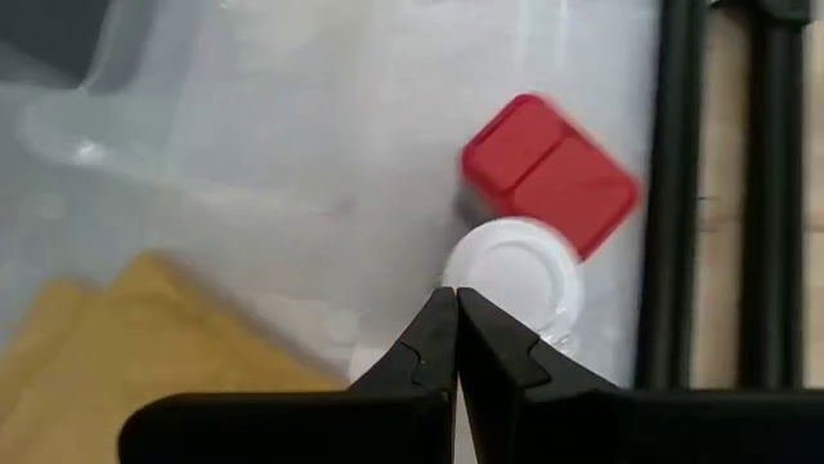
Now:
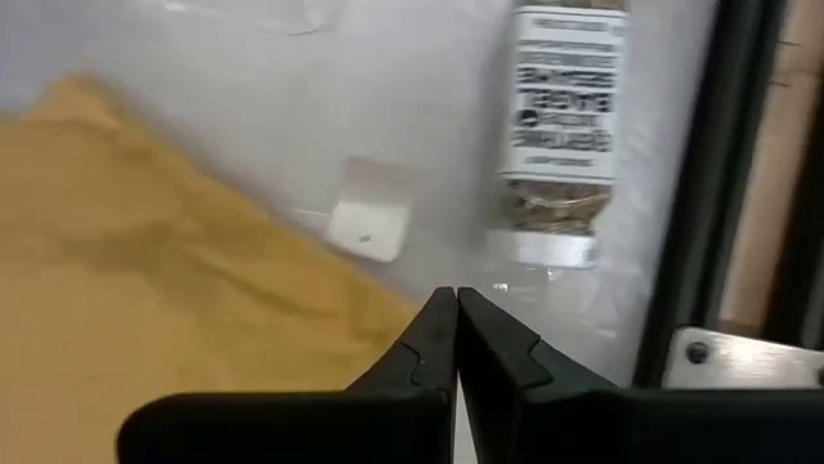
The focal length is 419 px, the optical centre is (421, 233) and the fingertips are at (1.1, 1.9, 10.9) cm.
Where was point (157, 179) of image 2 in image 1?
[209, 338]
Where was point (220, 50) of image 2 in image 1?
[262, 230]
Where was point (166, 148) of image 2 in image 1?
[218, 314]
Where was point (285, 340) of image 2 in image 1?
out of view
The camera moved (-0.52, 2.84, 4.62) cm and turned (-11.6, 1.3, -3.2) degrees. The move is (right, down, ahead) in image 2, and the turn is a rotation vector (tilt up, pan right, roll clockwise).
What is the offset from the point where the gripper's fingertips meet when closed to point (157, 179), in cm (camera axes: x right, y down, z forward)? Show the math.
Same point in image 1: (209, 338)
Lens distortion: small
Without the rotation = (209, 338) rotated by (11.6, -1.3, 3.2) degrees = (200, 240)
Disparity in y = 240 − 179 = 61 px
Pixels from centre = 240 − 233 = 7 px
Depth = (focal length × move down − pixels from centre × move ahead) / disparity = (419 × 2.84 − 7 × 4.62) / 61 = (1189.96 − 32.34) / 61 = 1157.62 / 61 = 19.0 cm
Right of the camera = (x − centre x) × depth / focal length = (157 − 421) × 19.0 / 419 = -12.0 cm
Down from the camera = (y − centre y) × depth / focal length = (179 − 233) × 19.0 / 419 = -2.4 cm
Offset = (right, down, depth) − fingertips = (-12.0, -2.4, 19.0) − (1.1, 1.9, 10.9) = (-13.1, -4.3, 8.1) cm
Between the fingers? no
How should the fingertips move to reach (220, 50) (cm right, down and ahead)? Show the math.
Same point in image 1: (262, 230)
Lens distortion: small
Without the rotation = (262, 230) rotated by (11.6, -1.3, 3.2) degrees = (250, 134)
Disparity in y = 134 − 50 = 84 px
Pixels from centre = 134 − 233 = -99 px
Depth = (focal length × move down − pixels from centre × move ahead) / disparity = (419 × 2.84 − (-99) × 4.62) / 84 = (1189.96 − (-457.38)) / 84 = 1647.34 / 84 = 19.6 cm
Right of the camera = (x − centre x) × depth / focal length = (220 − 421) × 19.6 / 419 = -9.4 cm
Down from the camera = (y − centre y) × depth / focal length = (50 − 233) × 19.6 / 419 = -8.6 cm
Offset = (right, down, depth) − fingertips = (-9.4, -8.6, 19.6) − (1.1, 1.9, 10.9) = (-10.5, -10.5, 8.7) cm
Between the fingers? no
